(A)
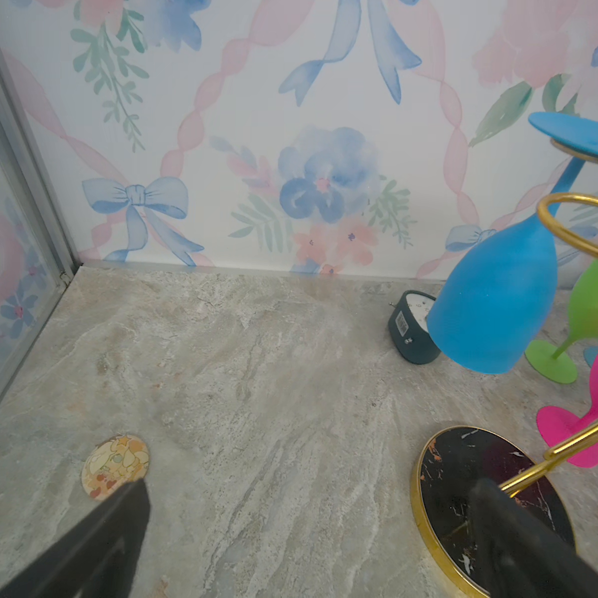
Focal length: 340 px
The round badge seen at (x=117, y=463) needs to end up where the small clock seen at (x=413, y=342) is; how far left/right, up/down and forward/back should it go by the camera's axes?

Right by 32.4cm, then up by 9.6cm, then forward by 12.0cm.

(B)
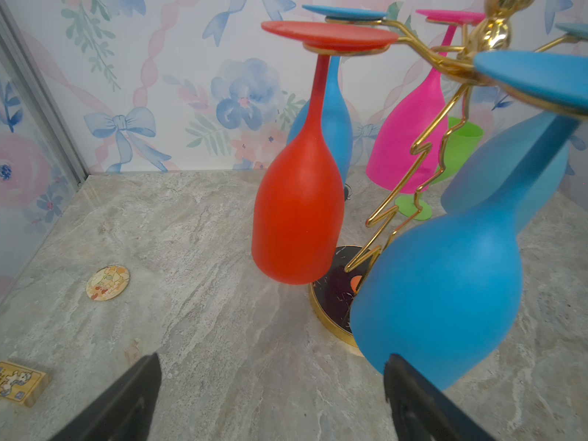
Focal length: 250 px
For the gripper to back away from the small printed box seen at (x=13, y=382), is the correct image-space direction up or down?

Up.

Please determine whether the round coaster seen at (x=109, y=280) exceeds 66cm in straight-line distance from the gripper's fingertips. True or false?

False.

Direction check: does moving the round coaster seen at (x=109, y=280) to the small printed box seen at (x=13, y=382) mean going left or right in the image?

Left.

